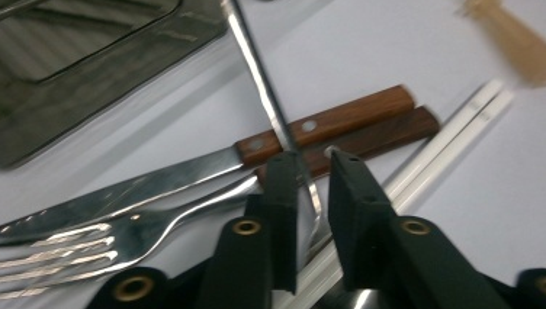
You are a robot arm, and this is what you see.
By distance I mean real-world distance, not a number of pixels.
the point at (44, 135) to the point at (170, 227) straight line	7.9 cm
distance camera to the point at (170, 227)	13.1 cm
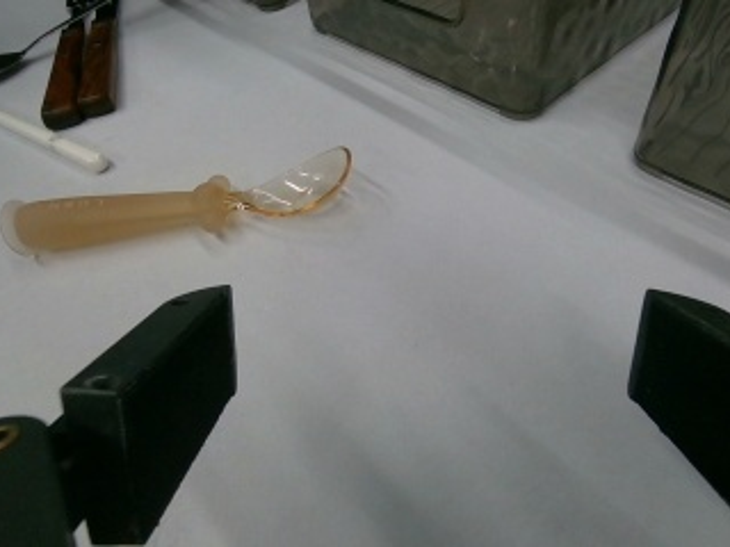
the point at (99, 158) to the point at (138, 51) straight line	10.6 cm
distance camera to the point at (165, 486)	7.0 cm
